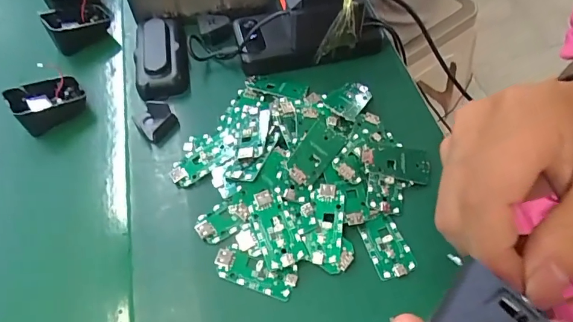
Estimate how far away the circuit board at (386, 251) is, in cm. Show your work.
Edges: (373, 217), (400, 277)
Physical span ≈ 5.2 cm
Span in the image = √((400 - 373)² + (277 - 217)²) = 66 px
Focal length ≈ 430 px
Distance = focal length · physical span / span in the image = 430 · 5.2 / 66 = 33.9 cm
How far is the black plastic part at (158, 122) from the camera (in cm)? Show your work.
Edges: (145, 101), (172, 131)
Physical span ≈ 3.9 cm
Span in the image = √((172 - 145)² + (131 - 101)²) = 40 px
Distance = focal length · physical span / span in the image = 430 · 3.9 / 40 = 41.9 cm
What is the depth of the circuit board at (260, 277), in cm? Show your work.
Edges: (215, 258), (296, 285)
Physical span ≈ 6.6 cm
Span in the image = √((296 - 215)² + (285 - 258)²) = 85 px
Distance = focal length · physical span / span in the image = 430 · 6.6 / 85 = 33.4 cm
